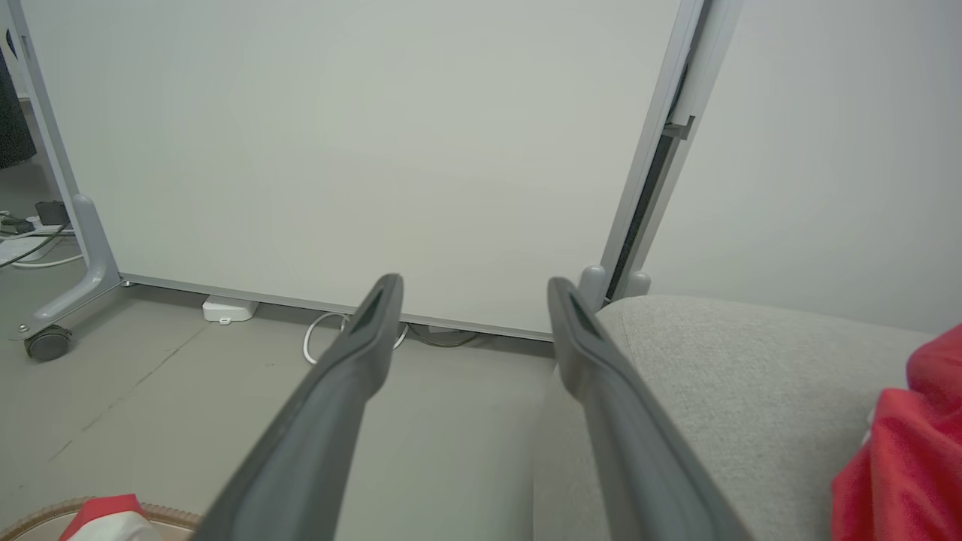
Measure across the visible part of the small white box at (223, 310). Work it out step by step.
True span ~ 10.1 cm
Edge pixels: (202, 307), (253, 315)
Span in the image = sqrt((253 - 202)**2 + (315 - 307)**2) = 52 px
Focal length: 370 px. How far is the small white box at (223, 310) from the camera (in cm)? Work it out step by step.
Depth = focal length * true span / span in the image = 370 * 10.1 / 52 = 71.9 cm
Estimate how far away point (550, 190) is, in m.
0.59
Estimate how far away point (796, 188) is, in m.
0.55
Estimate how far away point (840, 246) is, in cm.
59.1
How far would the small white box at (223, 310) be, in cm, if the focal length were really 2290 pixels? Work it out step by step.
Depth = focal length * true span / span in the image = 2290 * 10.1 / 52 = 444.8 cm
